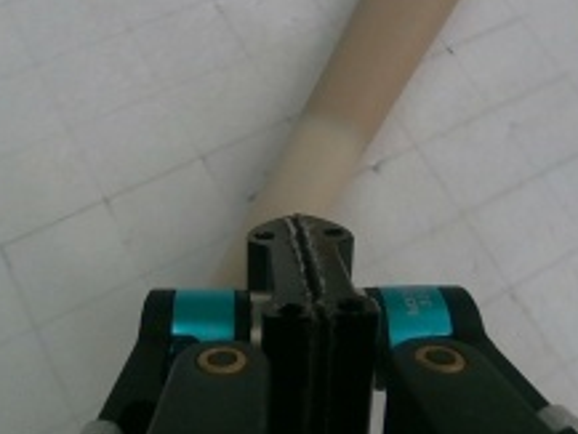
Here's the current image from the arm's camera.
- How far off is pixel (233, 224) from whoever took this picture, in meters?
- 0.127m.
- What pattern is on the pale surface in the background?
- A grid of thin lines
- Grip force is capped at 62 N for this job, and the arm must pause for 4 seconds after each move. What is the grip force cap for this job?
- 62 N
- Pick the nearer of pixel (390, 347) and the point @ (376, 67).
- Pixel (390, 347).
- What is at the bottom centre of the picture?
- It is a black robot gripper with its two fingers closed together.
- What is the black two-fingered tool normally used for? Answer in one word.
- Gripping
